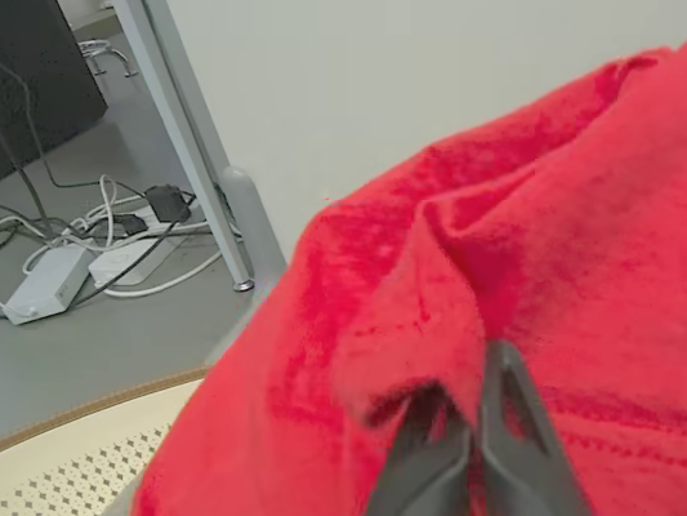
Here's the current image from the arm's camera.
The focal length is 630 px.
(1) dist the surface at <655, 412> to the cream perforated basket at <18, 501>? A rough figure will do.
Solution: ~67 cm
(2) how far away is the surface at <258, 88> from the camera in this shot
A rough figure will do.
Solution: ~70 cm
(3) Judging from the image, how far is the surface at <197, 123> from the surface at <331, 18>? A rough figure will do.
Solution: ~23 cm
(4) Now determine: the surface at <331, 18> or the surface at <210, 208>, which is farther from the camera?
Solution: The surface at <210, 208>
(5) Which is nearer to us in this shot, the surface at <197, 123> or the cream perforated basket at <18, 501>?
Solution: The cream perforated basket at <18, 501>
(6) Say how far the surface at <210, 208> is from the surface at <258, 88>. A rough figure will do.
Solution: ~24 cm
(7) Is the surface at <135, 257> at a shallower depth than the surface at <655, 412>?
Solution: No
